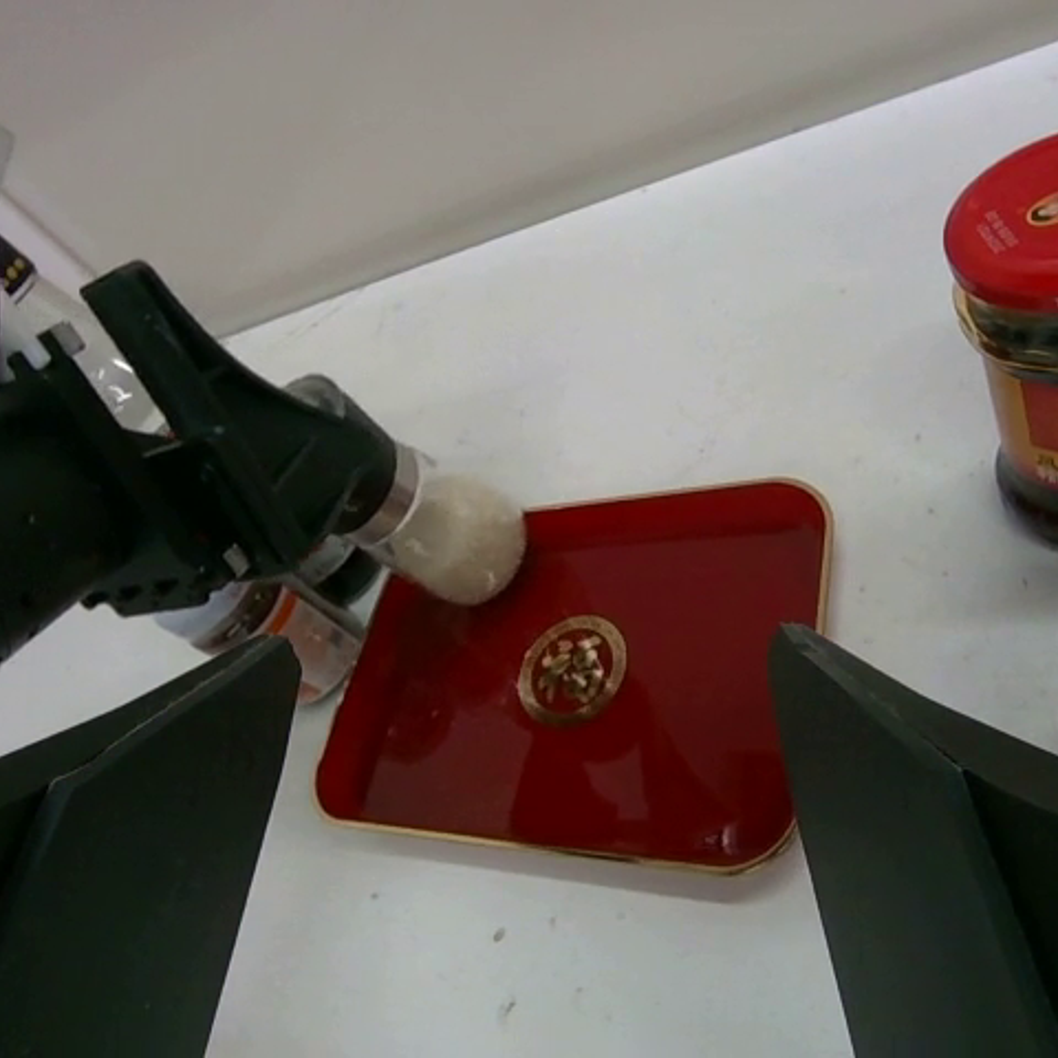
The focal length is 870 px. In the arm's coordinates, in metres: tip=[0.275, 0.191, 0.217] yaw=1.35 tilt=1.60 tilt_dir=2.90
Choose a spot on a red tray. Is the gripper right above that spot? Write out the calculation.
Red tray: at (508, 721)
Spot straight below the gripper: (854, 949)
Error right in the picture ≈ -0.131 m
Error up in the picture ≈ 0.117 m
Picture right, in the arm's axes = (cos(yaw), sin(yaw)) = (cos(1.35), sin(1.35)) = (0.219, 0.976)
Picture up, in the arm's axes = (-sin(yaw), cos(yaw)) = (-0.976, 0.219)
Move = error right · picture right + error up · picture up = -0.131 · (0.219, 0.976) + 0.117 · (-0.976, 0.219) = (-0.143, -0.102) m
Target = tip + move = (0.275, 0.191) + (-0.143, -0.102) = (0.132, 0.089) m
Length of the move = √((-0.143)² + (-0.102)²) = 0.176 m
Lined up (within 0.02 m)? 0.176 ≥ 0.02, so no
